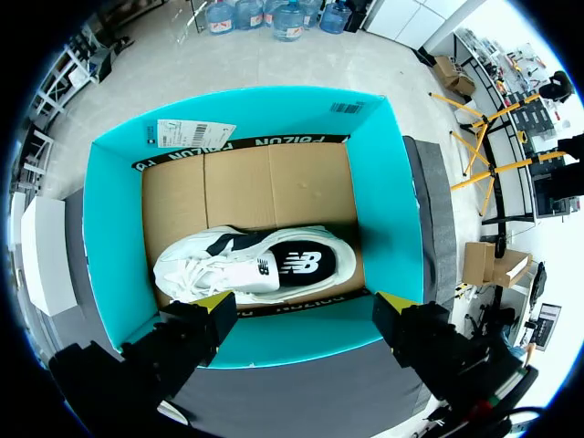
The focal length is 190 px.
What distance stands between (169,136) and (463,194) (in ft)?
6.813

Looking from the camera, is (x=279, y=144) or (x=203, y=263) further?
(x=279, y=144)

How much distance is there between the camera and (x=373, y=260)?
11.33 inches

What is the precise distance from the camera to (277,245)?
0.840 ft

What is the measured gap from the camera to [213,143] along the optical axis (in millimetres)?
255

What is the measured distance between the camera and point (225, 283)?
211mm

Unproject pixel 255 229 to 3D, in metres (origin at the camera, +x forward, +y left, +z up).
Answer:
(0.301, 0.080, -0.008)

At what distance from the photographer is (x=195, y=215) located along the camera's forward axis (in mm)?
281

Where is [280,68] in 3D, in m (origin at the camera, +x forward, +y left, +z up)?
(1.123, 0.197, 1.213)

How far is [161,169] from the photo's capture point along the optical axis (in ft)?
0.874

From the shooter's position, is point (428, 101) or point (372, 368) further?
point (428, 101)

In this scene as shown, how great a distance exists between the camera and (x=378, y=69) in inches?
50.82

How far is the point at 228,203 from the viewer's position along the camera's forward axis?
11.56 inches

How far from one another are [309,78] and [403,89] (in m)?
0.941

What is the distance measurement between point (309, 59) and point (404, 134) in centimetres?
101.8

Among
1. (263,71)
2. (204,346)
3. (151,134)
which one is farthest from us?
(263,71)

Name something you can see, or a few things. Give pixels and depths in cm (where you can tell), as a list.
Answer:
- shoebox (109, 229)
- paper tag (191, 136): 21.2 cm

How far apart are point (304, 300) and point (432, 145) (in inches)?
19.07
